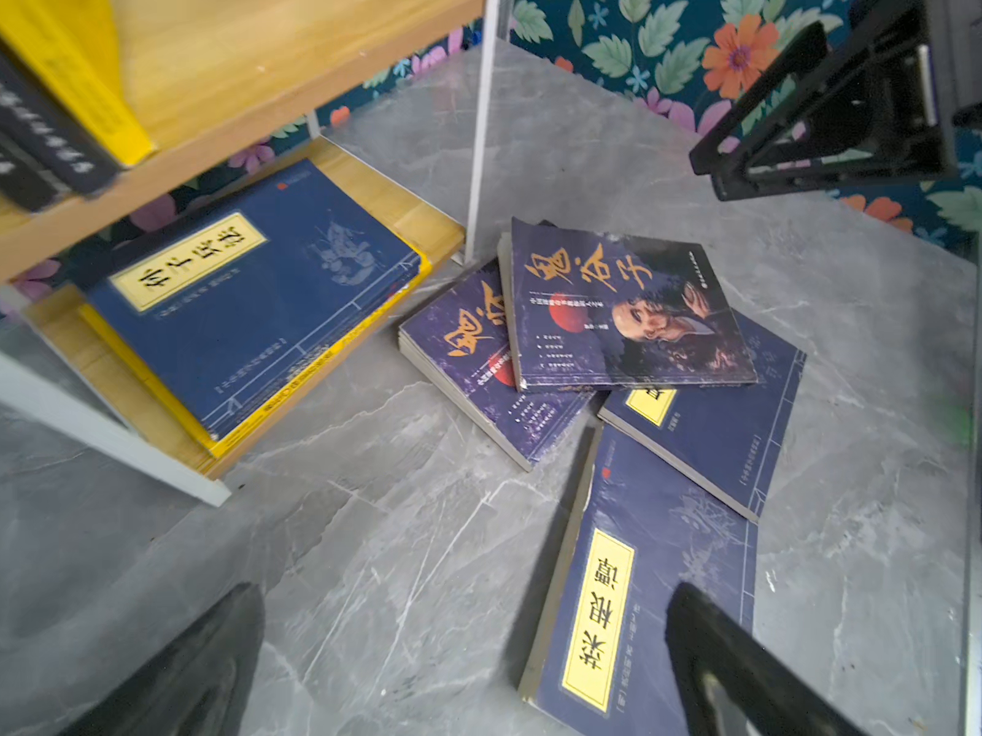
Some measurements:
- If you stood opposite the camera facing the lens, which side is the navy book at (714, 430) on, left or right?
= left
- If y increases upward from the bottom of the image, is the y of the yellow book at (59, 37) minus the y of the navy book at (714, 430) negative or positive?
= positive
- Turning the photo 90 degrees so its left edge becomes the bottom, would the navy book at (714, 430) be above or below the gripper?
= above
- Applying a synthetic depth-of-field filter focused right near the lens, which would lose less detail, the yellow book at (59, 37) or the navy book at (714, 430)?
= the yellow book
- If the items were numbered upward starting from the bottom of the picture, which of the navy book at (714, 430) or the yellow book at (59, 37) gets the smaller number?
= the navy book
